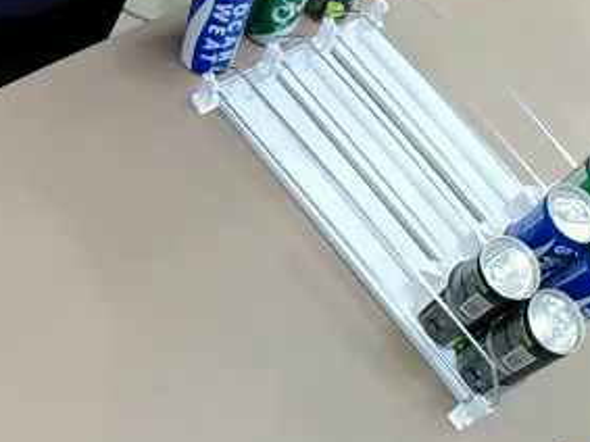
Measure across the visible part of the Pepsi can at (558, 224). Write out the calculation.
Real size ≈ 5.2 cm
Opposite edges: (538, 202), (583, 252)
Apparent size = √((583 - 538)² + (252 - 202)²) = 67 px
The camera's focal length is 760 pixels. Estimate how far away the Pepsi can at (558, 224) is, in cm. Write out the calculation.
Depth = focal length × real size / apparent size = 760 × 5.2 / 67 = 59.0 cm
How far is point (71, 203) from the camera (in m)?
0.605
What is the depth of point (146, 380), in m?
0.566
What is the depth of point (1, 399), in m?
0.529
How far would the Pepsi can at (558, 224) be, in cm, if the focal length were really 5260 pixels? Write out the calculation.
Depth = focal length × real size / apparent size = 5260 × 5.2 / 67 = 408.2 cm
